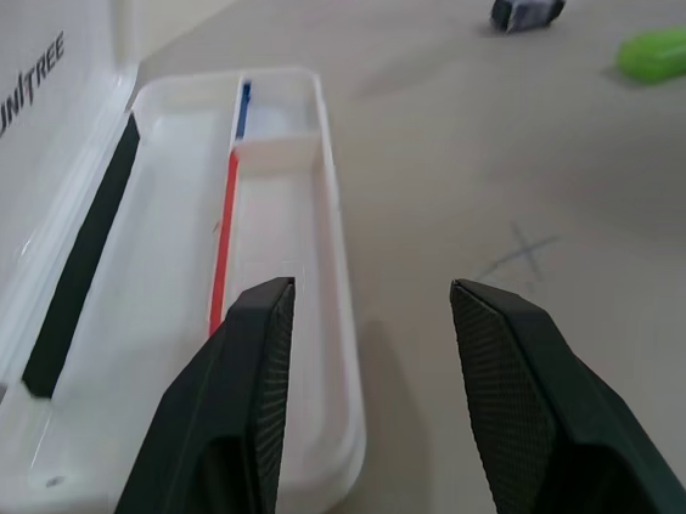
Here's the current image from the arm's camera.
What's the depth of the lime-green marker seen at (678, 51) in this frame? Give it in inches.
8.6 inches or so.
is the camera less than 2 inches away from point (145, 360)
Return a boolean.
false
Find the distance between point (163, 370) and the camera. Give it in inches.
5.1 inches, roughly.
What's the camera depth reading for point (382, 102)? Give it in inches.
I'd estimate 8.6 inches.
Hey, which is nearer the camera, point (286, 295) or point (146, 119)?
Point (286, 295) is closer to the camera.
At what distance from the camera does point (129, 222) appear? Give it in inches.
Depth: 6.9 inches.
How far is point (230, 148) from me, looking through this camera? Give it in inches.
Point (230, 148) sits about 7.2 inches away.
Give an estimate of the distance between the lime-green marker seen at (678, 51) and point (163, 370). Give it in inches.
I'd say 10.0 inches.
